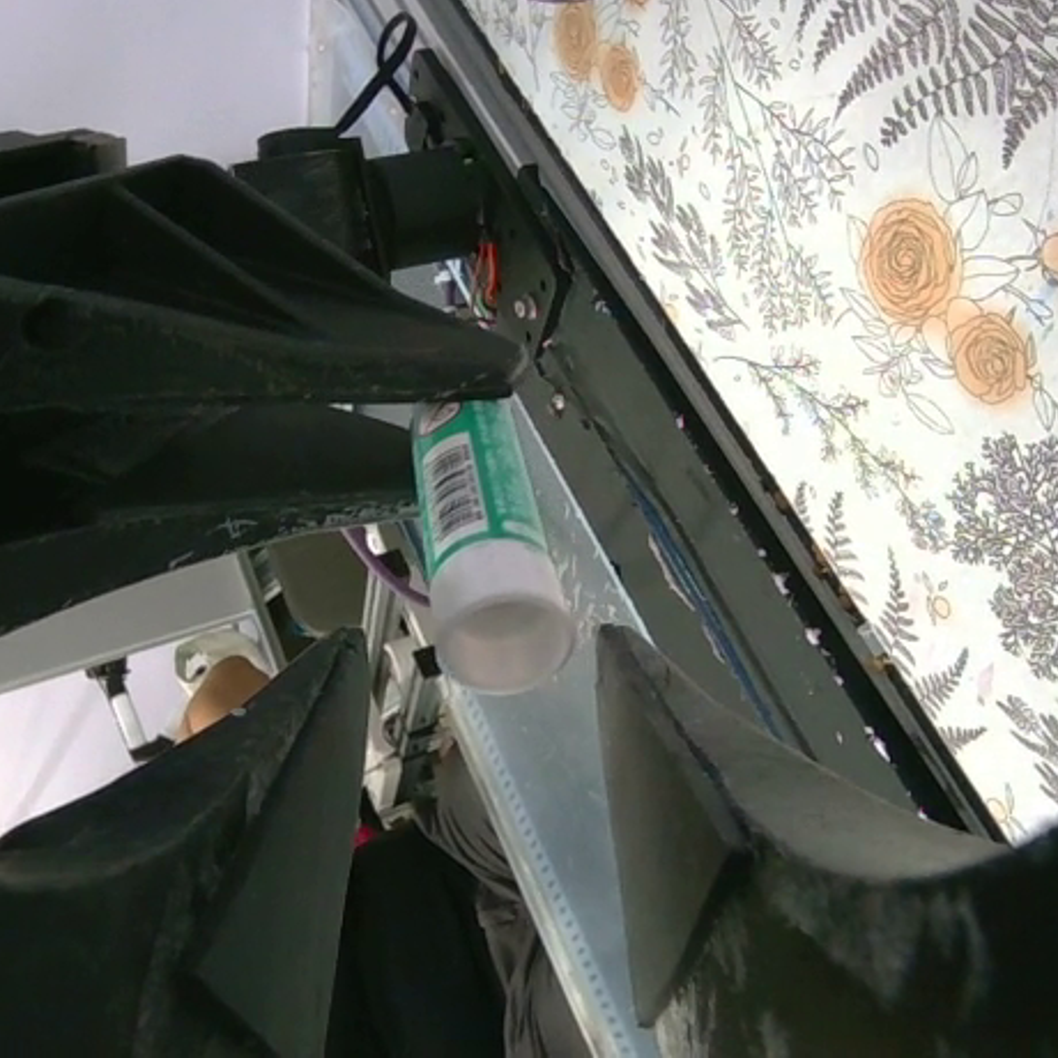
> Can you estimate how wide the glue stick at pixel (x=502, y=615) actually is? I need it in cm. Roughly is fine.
2
